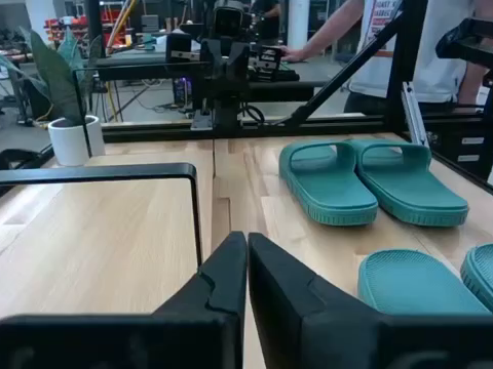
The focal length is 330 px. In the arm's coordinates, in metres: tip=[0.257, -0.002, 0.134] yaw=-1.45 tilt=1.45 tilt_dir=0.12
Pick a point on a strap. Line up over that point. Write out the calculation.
Strap: pixel (416, 154)
Going straight down, the gripper lands: below the image
Gap right in the image ≈ 0.239 m
Gap up in the image ≈ 0.303 m
Image right, in the arm's axes = (cos(yaw), sin(yaw)) = (cos(-1.45), sin(-1.45)) = (0.121, -0.993)
Image up, in the arm's axes = (-sin(yaw), cos(yaw)) = (0.993, 0.121)
Move = gap right × image right + gap up × image up = 0.239 × (0.121, -0.993) + 0.303 × (0.993, 0.121) = (0.330, -0.201) m
Goal = tip + move = (0.257, -0.002) + (0.330, -0.201) = (0.587, -0.203) m
Length of the move = √(0.330² + (-0.201)²) = 0.386 m
Lined up before moving (within 0.02 m)? 0.386 ≥ 0.02, so no
